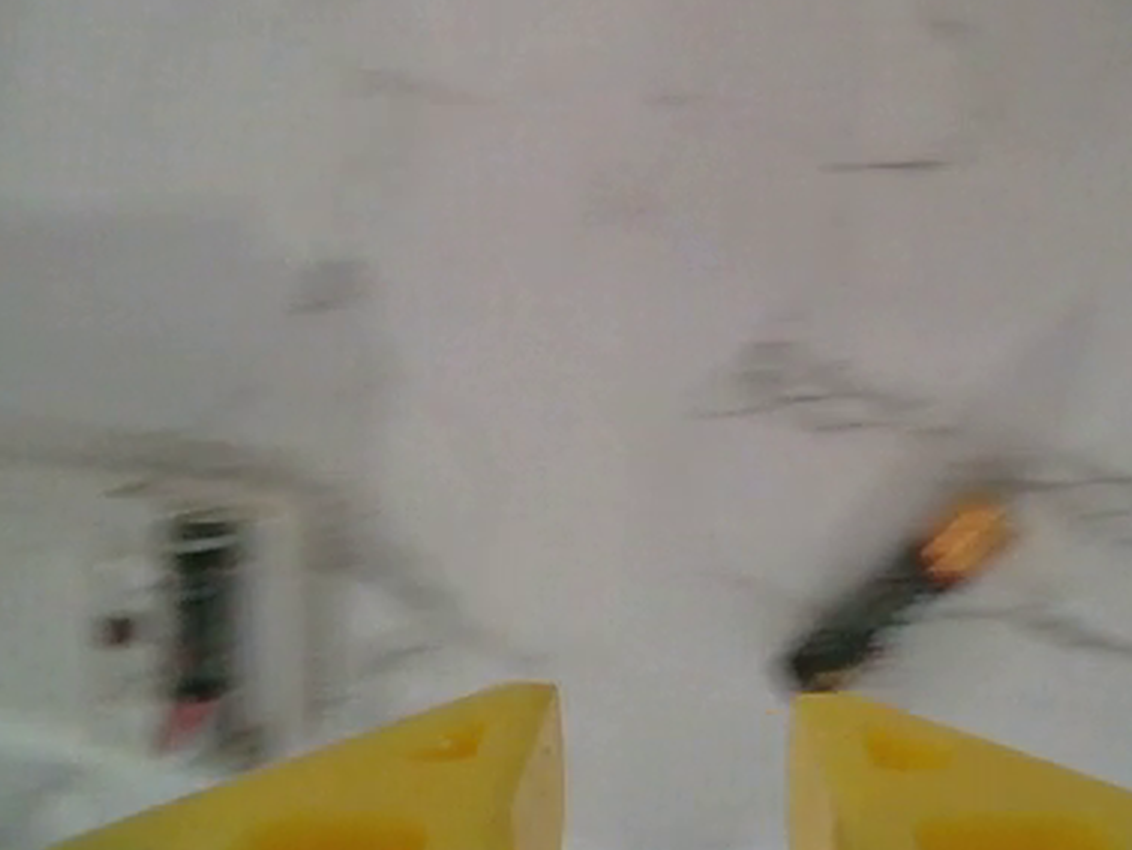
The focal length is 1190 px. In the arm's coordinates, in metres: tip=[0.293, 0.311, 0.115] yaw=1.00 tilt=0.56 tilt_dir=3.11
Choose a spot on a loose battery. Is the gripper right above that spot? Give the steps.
Loose battery: at (911, 581)
Spot straight below the gripper: (875, 544)
Gap right in the picture ~ 0.007 m
Gap up in the picture ~ -0.004 m
Picture right, in the arm's axes = (cos(yaw), sin(yaw)) = (cos(1.00), sin(1.00)) = (0.540, 0.841)
Picture up, in the arm's axes = (-sin(yaw), cos(yaw)) = (-0.841, 0.540)
Move = gap right * picture right + gap up * picture up = 0.007 * (0.540, 0.841) + (-0.004) * (-0.841, 0.540) = (0.007, 0.004) m
Goal = tip + move = (0.293, 0.311) + (0.007, 0.004) = (0.300, 0.315) m
Distance to move = sqrt(0.007**2 + 0.004**2) = 0.008 m
Lined up (within 0.02 m)? 0.008 < 0.02, so yes
